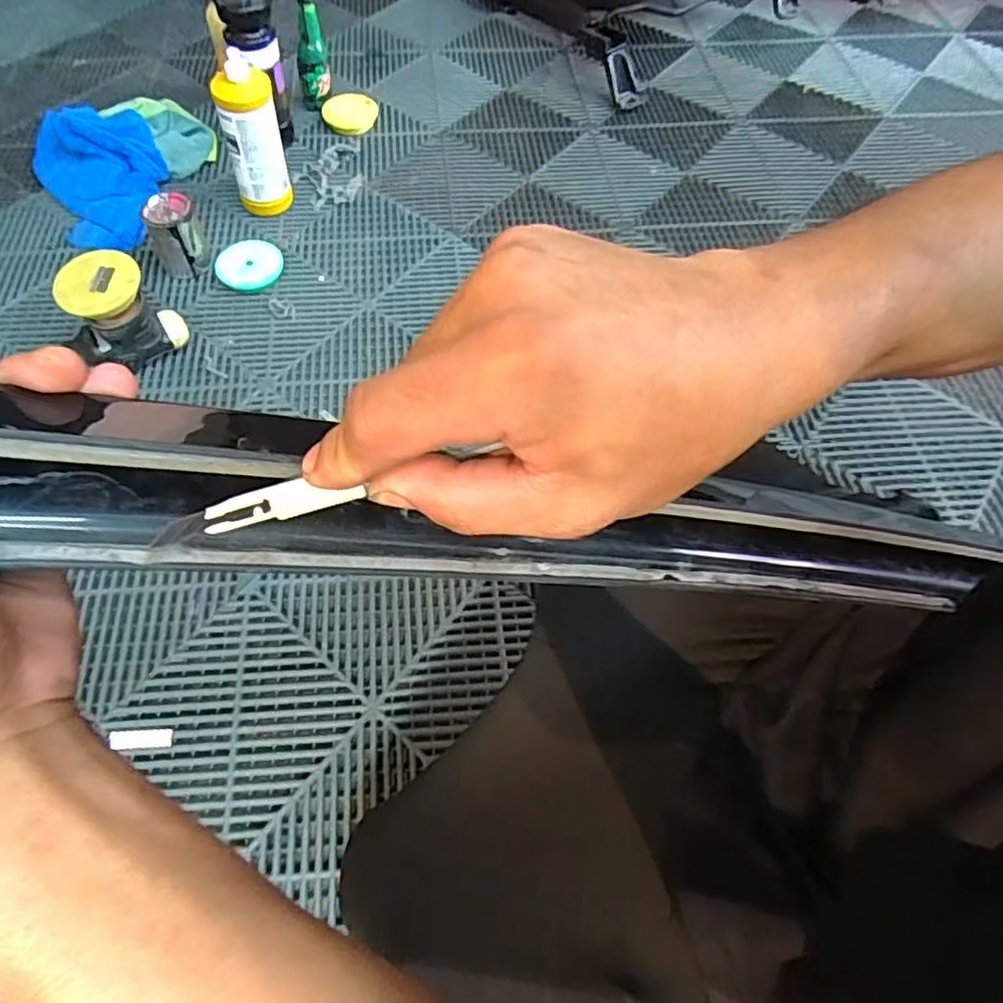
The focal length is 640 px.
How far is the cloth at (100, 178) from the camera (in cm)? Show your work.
Opposite edges: (85, 105), (85, 250)
True size ≈ 23.5 cm
Apparent size = 250 - 105 = 145 px
Distance from the camera = focal length × true size / apparent size = 640 × 23.5 / 145 = 103.7 cm
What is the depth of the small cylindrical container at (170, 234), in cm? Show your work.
Opposite edges: (163, 191), (187, 277)
True size ≈ 13.2 cm
Apparent size = √((187 - 163)² + (277 - 191)²) = 89 px
Distance from the camera = focal length × true size / apparent size = 640 × 13.2 / 89 = 94.9 cm
